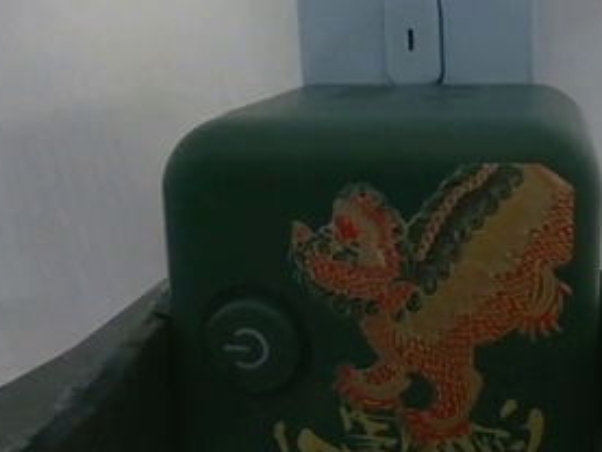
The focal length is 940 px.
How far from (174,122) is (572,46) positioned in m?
0.094

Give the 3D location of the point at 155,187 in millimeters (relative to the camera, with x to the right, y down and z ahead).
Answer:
(-34, -10, 232)

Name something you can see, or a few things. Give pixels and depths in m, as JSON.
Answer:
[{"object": "dark green cube adapter", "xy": [383, 283], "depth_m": 0.115}]

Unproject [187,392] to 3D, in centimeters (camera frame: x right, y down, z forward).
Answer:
(-1.4, 2.1, 12.7)

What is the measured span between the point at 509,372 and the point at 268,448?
3.3 centimetres

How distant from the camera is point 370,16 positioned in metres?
0.192

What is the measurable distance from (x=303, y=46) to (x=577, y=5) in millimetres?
57

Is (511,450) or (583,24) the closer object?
(511,450)

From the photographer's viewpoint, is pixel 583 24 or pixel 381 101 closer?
pixel 381 101

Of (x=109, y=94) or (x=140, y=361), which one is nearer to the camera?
(x=140, y=361)

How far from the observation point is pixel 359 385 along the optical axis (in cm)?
12.0

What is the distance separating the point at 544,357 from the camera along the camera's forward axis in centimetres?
11.3

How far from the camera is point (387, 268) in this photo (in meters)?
0.115

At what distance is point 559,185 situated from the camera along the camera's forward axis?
0.107m

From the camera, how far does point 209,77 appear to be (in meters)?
0.218

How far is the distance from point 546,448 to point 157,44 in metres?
0.142

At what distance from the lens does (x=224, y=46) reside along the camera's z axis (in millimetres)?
215

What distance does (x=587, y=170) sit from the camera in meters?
0.107
